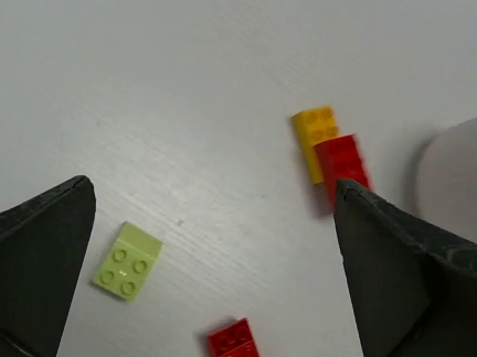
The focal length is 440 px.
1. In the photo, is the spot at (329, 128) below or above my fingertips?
Above.
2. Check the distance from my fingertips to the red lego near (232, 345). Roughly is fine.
21cm.
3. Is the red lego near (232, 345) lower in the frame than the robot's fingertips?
Yes.
